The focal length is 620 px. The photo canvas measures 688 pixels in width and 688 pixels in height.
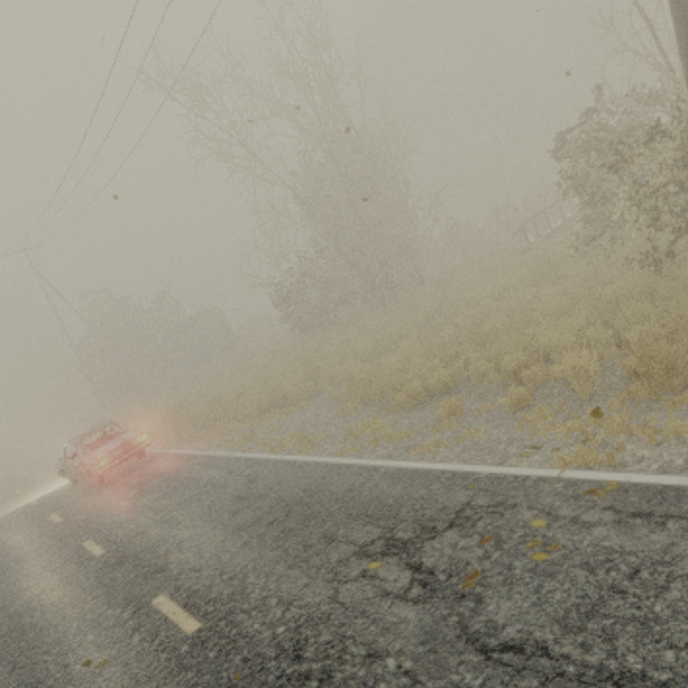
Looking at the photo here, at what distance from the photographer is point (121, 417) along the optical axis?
1228 inches

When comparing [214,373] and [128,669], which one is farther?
[214,373]

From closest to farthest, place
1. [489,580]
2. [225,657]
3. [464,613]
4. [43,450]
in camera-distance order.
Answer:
[464,613] < [489,580] < [225,657] < [43,450]

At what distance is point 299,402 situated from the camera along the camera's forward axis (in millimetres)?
16414

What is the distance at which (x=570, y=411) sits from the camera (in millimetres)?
8271

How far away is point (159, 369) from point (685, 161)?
3253 cm

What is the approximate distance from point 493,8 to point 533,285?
33.9 meters

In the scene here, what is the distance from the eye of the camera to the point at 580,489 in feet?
19.6

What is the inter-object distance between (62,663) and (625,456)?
269 inches

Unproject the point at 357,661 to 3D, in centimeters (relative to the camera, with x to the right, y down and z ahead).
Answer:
(11, 253, 459)

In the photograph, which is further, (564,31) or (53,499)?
(564,31)

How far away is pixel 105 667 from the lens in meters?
6.20

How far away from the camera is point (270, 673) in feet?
16.0

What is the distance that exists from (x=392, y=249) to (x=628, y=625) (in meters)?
20.5

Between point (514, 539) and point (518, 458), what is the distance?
213 centimetres

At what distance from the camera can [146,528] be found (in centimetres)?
1061

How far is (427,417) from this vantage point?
10577 mm

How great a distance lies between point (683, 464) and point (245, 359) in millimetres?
25038

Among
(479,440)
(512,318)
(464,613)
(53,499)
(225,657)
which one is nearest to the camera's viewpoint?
(464,613)

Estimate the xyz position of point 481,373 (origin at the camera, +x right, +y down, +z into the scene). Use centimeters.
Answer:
(236, 60, 1116)

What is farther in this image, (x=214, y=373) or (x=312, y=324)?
(x=214, y=373)
